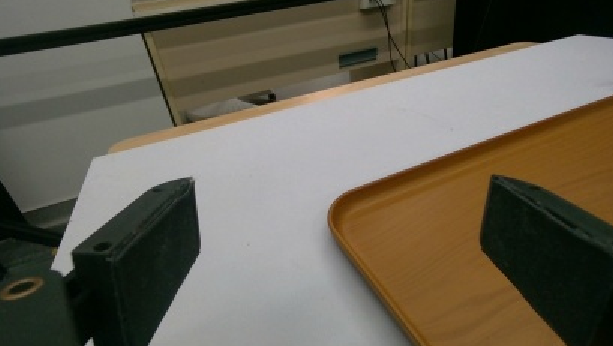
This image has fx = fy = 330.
- How do pixel (263, 297) and pixel (418, 56) compare, which is closer to the camera?
= pixel (263, 297)
- How far does pixel (281, 241) lie from the point of view of this shot? Answer in m. Just the number.
= 0.222
- Say the depth of pixel (266, 63). Answer in m. Just the number.
= 1.385
